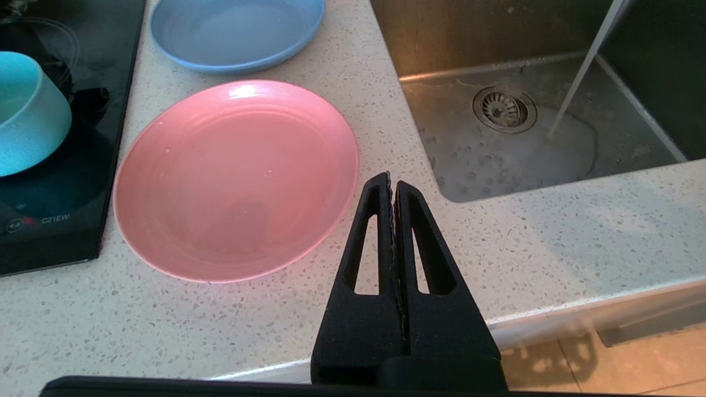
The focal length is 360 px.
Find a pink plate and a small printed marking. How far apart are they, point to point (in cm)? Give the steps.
Pink plate: at (237, 176), depth ≈ 31.7 cm
Small printed marking: at (54, 219), depth ≈ 29.9 cm
Gap across the image ≈ 15.4 cm
Depth gap = 31.7 − 29.9 = 1.8 cm
Total distance = √(gap across the image² + depth gap²) = √(15.4² + 1.8²) = 15.5 cm
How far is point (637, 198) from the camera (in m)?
0.32
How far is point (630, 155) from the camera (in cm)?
61.9
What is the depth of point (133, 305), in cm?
26.7
